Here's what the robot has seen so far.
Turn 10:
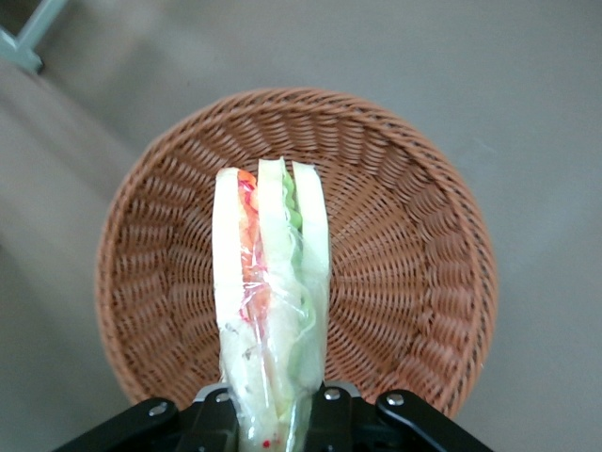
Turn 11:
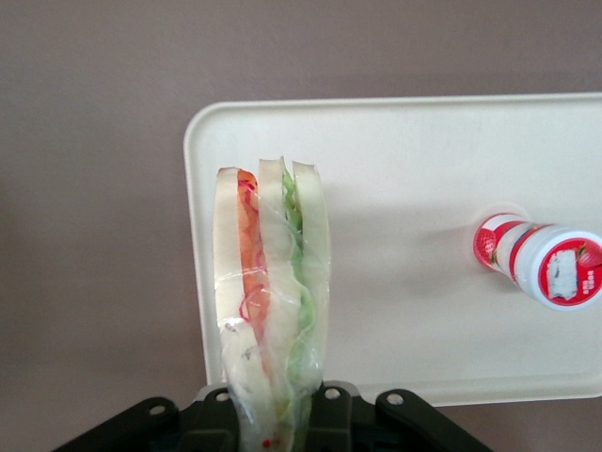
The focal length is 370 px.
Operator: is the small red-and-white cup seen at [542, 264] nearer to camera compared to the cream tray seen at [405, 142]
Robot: yes
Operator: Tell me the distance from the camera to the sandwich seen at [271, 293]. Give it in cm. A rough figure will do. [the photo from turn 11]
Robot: 11 cm
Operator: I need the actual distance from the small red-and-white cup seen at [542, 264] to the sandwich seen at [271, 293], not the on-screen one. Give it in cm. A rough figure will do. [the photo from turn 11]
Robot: 20 cm
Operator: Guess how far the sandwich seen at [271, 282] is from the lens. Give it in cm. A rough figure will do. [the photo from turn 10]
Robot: 12 cm
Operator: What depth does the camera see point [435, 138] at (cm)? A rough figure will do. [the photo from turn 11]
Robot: 29 cm
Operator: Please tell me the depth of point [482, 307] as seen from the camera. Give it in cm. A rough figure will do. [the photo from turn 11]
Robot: 32 cm
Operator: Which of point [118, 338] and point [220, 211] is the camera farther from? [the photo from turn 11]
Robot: point [118, 338]
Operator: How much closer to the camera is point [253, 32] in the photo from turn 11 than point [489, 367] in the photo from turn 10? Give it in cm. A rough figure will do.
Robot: 4 cm
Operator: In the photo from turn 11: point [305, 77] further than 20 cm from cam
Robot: yes
